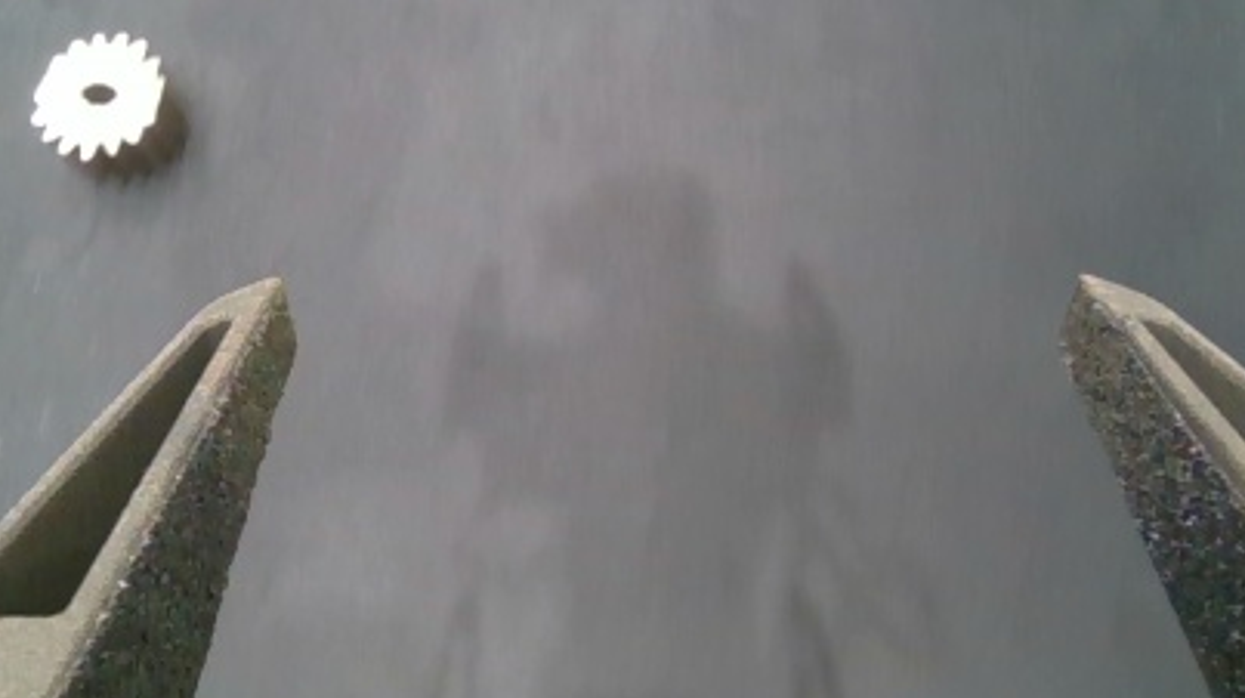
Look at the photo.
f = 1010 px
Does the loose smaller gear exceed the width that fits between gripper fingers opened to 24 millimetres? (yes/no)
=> yes
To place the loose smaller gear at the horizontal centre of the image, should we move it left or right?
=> right
